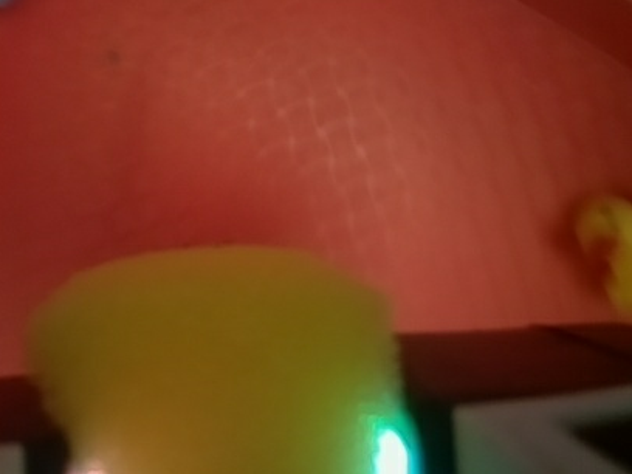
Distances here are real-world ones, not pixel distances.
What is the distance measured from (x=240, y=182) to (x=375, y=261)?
0.135ft

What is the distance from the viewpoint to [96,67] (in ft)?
0.378

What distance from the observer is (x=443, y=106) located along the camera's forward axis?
13.1 centimetres

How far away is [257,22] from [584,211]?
98mm

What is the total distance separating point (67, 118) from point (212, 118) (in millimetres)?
36

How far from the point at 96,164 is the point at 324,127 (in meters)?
0.058

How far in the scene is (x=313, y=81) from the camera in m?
0.124

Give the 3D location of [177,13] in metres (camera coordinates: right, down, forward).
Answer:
(-0.032, -0.053, 0.115)

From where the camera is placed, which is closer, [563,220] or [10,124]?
[10,124]

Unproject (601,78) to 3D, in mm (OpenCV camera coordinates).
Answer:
(74, -41, 136)

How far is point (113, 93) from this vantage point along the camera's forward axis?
117mm

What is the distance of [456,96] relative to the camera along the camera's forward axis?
5.15 inches

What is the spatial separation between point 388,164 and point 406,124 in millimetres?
11

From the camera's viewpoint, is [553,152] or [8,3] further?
[553,152]

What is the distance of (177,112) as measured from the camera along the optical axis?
0.121 meters

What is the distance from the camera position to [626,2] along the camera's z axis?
125mm

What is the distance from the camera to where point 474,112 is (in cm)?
13.3

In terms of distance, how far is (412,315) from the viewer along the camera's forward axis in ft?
0.472

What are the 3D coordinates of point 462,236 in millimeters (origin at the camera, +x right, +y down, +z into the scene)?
(38, 0, 140)
